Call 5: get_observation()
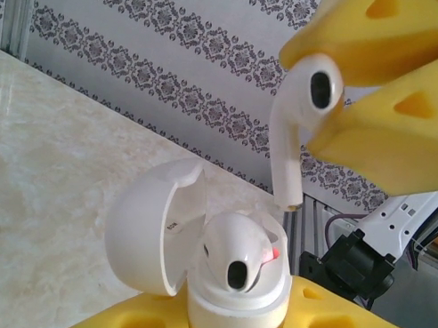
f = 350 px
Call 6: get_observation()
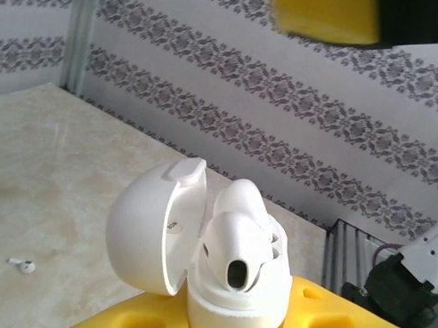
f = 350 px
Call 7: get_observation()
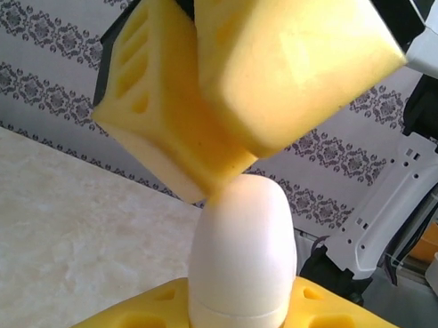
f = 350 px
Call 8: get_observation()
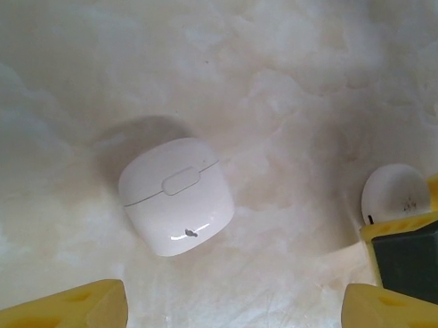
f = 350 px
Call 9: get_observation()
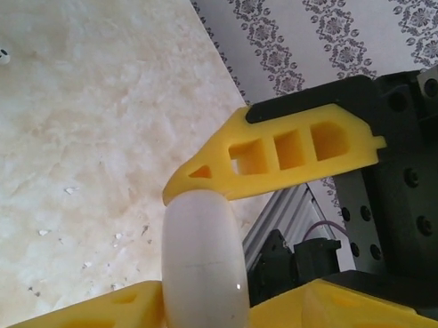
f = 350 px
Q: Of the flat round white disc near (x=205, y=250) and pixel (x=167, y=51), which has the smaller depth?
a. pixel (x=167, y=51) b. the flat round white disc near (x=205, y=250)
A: b.
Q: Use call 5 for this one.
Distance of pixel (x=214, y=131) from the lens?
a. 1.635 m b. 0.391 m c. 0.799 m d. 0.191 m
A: c.
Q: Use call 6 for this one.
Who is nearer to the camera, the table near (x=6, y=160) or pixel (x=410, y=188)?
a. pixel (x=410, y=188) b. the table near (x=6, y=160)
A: b.
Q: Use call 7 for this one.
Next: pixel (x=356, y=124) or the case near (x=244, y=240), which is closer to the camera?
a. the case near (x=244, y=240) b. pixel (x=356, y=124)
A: a.
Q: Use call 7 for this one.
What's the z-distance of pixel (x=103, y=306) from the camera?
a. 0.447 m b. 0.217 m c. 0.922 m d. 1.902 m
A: a.
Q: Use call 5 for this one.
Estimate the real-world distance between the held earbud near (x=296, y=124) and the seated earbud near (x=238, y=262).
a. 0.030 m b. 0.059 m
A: a.
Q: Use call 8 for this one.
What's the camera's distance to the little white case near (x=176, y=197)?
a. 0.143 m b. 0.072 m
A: a.
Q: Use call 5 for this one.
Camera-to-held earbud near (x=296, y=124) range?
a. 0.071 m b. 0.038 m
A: a.
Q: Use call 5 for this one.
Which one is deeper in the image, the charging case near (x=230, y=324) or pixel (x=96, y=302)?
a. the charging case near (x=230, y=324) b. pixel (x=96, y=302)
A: b.
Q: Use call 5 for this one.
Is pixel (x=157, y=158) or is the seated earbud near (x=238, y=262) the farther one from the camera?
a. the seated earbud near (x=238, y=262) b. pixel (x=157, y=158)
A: b.
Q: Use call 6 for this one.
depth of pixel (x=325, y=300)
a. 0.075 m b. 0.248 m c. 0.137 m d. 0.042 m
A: a.
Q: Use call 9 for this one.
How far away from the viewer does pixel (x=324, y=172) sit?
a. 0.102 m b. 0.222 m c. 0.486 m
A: a.
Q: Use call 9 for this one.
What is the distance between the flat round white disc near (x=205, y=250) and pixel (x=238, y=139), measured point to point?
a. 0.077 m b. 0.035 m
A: b.
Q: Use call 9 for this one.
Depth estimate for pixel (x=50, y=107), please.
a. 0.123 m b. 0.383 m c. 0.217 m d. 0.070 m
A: b.
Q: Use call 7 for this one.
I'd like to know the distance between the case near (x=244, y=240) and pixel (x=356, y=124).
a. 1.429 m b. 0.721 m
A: b.
